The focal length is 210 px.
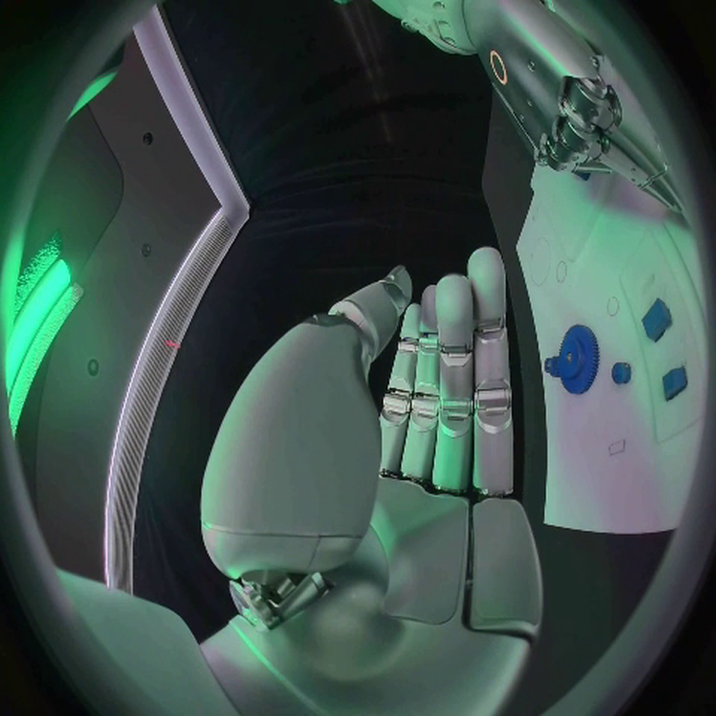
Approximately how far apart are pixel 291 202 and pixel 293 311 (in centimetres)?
66.7

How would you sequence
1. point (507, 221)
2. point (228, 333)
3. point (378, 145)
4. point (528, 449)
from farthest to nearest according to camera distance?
1. point (228, 333)
2. point (378, 145)
3. point (507, 221)
4. point (528, 449)

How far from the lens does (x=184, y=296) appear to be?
41.73 inches

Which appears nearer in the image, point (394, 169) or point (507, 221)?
point (507, 221)

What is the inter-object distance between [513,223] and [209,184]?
1719 mm

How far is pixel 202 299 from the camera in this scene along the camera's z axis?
1.19 m

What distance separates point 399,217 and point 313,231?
45.0cm

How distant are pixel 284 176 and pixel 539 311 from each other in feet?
4.59

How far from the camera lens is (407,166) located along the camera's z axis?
2.544 ft

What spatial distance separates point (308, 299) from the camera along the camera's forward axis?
0.88 meters

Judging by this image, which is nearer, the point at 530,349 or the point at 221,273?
the point at 530,349

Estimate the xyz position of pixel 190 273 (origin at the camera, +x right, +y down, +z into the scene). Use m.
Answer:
(-1.179, -0.465, 1.059)

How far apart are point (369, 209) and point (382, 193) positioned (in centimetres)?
9.6

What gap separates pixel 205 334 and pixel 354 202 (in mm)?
1136

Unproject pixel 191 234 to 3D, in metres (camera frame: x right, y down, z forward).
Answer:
(-1.169, -0.680, 1.010)

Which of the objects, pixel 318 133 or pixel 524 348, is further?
pixel 318 133

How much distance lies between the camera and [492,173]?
437 mm

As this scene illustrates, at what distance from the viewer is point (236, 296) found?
3.577ft

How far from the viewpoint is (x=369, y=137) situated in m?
0.75

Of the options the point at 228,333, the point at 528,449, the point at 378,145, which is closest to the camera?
the point at 528,449

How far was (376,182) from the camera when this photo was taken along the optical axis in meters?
0.88

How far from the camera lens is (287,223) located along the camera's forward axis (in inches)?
42.49

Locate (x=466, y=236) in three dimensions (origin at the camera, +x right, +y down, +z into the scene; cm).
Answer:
(41.9, -38.7, 68.8)
